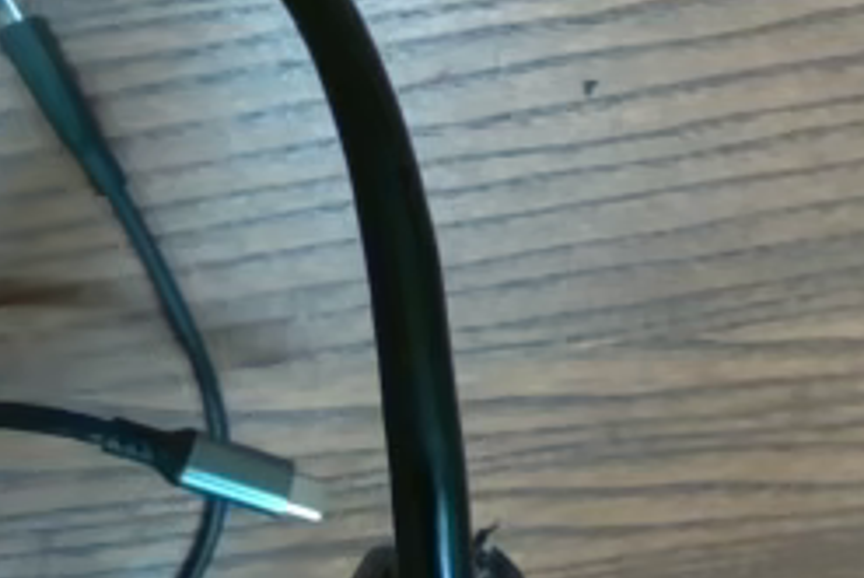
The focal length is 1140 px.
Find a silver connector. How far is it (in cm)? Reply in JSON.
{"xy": [239, 474], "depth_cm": 24.3}
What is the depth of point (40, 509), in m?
0.236
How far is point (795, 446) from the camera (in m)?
0.281
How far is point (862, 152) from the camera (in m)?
0.279
